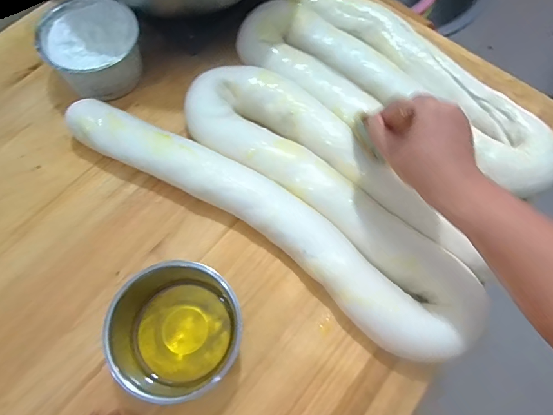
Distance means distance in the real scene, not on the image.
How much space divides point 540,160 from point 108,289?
0.572 m

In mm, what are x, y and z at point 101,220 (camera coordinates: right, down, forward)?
(-224, 17, 470)

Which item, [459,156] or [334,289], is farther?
[334,289]

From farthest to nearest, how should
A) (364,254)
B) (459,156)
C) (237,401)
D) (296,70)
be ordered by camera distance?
(296,70) > (364,254) > (237,401) > (459,156)

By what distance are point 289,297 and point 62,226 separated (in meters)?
0.294

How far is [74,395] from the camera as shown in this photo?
0.423 metres

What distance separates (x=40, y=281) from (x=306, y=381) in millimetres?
332

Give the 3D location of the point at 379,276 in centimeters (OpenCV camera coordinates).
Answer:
(12.0, 8.0, 43.7)

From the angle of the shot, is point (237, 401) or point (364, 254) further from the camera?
point (364, 254)

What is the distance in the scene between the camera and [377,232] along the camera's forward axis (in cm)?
45.3

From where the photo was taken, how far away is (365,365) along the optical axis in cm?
44.3

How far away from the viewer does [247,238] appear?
486 mm

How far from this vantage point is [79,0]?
20.25 inches

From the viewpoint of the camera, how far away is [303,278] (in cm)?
47.4

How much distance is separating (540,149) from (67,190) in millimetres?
626

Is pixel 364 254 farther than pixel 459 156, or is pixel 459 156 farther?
pixel 364 254

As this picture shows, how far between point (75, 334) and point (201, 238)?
0.184 m

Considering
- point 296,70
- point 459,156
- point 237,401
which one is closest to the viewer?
point 459,156

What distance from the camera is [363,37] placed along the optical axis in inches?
22.32

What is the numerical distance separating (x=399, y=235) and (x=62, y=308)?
1.344 feet

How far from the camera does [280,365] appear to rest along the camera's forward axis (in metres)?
0.437

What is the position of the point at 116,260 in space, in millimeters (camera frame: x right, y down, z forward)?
(-201, 67, 460)

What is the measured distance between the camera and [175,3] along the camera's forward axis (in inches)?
19.99
